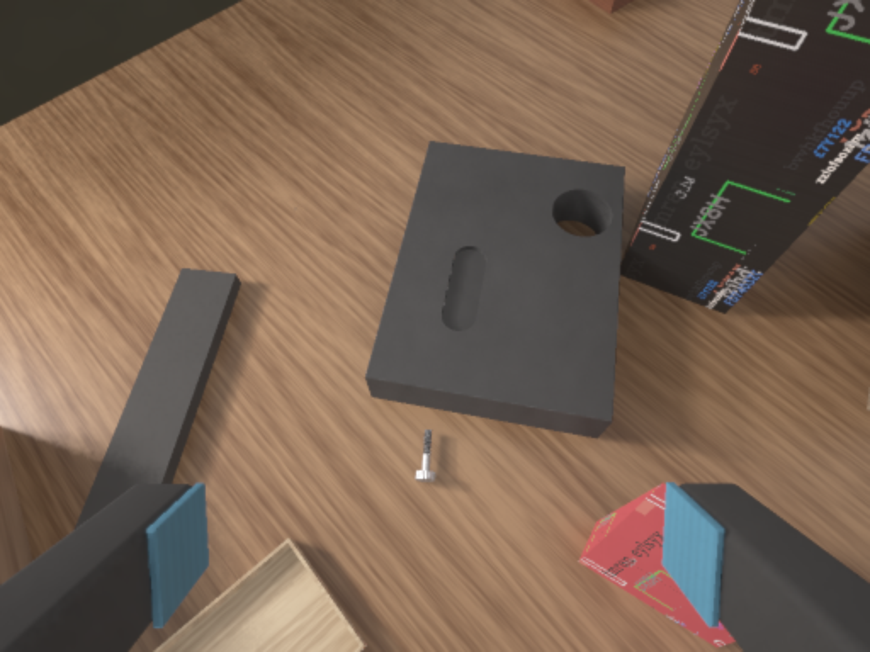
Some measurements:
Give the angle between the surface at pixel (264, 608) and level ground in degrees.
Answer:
About 0°.
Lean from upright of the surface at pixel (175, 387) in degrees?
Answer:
About 90°.
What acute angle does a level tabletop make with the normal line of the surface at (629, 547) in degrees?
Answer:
About 13°.
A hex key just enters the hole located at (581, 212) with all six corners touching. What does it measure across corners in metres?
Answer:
About 0.03 m.
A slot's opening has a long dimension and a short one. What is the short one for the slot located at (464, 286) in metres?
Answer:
About 0.02 m.
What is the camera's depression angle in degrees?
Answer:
About 63°.
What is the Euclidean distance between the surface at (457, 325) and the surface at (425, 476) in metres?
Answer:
About 0.08 m.
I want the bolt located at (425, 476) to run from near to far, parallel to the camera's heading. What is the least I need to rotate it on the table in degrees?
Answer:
About 4°.
